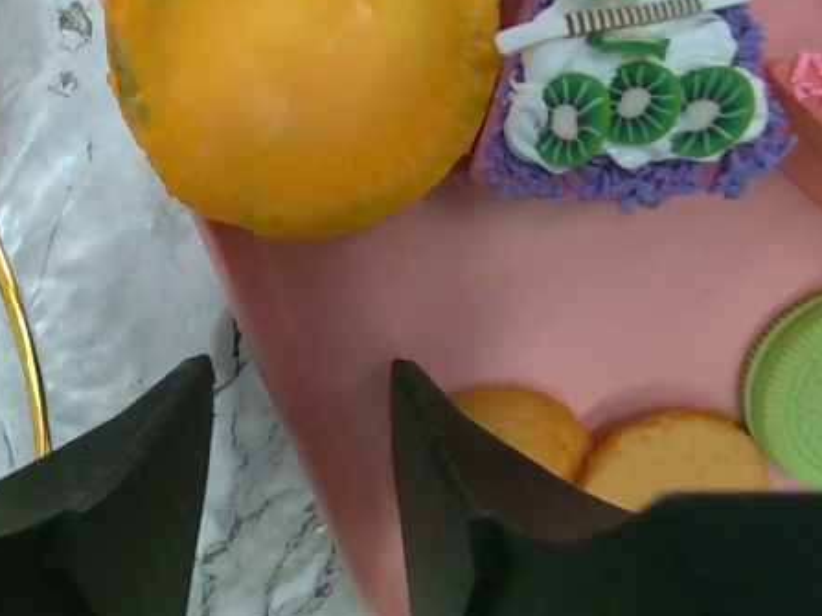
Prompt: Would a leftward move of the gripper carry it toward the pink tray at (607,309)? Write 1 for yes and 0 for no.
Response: 0

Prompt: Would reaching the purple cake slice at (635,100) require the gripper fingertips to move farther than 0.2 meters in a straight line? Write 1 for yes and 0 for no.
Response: 0

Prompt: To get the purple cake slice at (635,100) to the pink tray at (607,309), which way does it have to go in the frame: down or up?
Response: Down.

